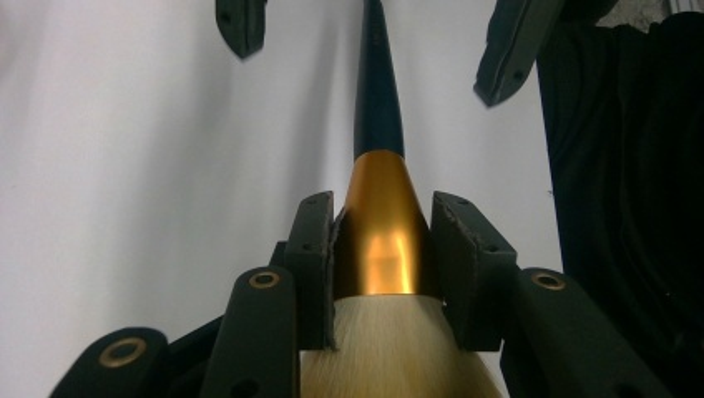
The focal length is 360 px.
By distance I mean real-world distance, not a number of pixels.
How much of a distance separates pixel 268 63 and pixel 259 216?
0.092 meters

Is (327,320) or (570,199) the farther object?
(570,199)

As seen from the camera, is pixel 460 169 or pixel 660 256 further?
pixel 660 256

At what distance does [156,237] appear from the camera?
193 millimetres

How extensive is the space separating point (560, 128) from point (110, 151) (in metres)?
0.344

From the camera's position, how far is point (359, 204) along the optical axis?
0.310 feet

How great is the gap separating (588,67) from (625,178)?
11.6cm

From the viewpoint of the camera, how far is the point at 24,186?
19.4cm

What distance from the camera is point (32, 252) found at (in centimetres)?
18.8

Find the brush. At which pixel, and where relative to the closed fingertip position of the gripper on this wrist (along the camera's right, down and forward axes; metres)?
[379, 166], offset (-0.002, -0.016, -0.015)

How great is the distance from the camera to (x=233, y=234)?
19.5 cm

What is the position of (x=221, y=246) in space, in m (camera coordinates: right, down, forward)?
(-0.070, 0.025, 0.194)

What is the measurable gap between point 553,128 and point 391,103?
26.9 centimetres

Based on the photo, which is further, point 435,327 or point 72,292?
point 72,292

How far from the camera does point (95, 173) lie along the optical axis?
197 millimetres

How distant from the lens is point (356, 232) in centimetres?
9.0

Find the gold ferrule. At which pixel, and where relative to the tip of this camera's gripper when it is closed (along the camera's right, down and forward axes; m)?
(382, 224), offset (-0.002, -0.001, -0.025)

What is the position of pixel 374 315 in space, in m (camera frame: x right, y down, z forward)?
(0.004, 0.023, 0.070)

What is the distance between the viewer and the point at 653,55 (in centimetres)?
33.2
